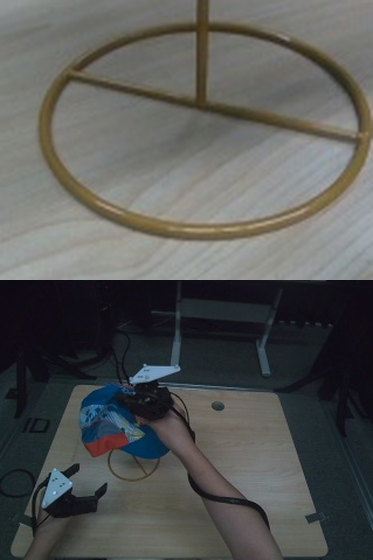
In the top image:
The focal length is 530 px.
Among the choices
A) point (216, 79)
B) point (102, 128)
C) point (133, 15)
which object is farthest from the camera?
point (133, 15)

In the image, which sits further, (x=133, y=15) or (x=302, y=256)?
(x=133, y=15)

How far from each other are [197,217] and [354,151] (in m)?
0.08

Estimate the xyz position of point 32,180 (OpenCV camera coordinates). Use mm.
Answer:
(-67, 17, 232)

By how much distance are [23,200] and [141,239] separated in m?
0.06

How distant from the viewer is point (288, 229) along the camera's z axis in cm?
21.3

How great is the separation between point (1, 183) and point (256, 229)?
111 millimetres

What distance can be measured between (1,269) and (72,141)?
2.81 inches

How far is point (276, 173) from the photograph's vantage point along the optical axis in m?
0.23

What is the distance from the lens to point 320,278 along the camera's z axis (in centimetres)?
19.6

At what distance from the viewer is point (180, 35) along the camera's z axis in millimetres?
320

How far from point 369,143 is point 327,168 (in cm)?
2.6

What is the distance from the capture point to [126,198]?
22.5 cm

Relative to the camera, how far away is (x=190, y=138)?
25.1 centimetres

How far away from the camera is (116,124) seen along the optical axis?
259 millimetres

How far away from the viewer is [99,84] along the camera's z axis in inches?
11.13

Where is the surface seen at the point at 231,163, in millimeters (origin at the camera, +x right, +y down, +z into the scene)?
(20, 10, 239)

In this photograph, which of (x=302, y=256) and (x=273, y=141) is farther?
(x=273, y=141)

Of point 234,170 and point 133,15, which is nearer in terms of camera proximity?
point 234,170

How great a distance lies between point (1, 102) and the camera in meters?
0.27

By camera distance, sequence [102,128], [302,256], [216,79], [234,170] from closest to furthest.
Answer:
[302,256] < [234,170] < [102,128] < [216,79]

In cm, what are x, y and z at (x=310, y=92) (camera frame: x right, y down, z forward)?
(6.3, -2.5, 27.6)
